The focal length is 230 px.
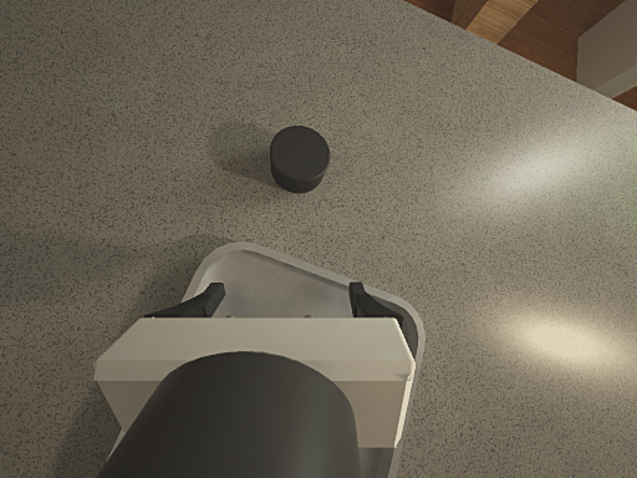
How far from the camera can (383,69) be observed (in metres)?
0.264

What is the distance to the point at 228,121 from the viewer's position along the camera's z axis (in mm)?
220

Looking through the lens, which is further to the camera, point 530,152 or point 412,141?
point 530,152

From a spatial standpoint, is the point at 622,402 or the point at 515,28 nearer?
the point at 622,402

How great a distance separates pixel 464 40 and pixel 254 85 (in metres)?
0.276

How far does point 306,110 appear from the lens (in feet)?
0.777

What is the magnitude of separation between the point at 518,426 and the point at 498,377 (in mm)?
46

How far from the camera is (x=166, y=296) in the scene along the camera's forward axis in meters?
0.186

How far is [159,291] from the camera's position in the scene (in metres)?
0.185

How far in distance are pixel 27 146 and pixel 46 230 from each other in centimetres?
7.2

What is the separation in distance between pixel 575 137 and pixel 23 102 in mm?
588

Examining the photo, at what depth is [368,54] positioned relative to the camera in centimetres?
26.3

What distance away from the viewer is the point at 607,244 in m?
0.281

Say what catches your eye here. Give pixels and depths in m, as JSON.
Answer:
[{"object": "cylinder", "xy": [299, 158], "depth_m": 0.194}]

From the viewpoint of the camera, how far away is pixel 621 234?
0.288 metres

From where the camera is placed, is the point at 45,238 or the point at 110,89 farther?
the point at 110,89

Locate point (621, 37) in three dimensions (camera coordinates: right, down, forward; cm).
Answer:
(157.4, -104.4, 120.4)

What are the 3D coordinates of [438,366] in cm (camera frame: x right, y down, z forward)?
(11.2, 11.9, 21.7)
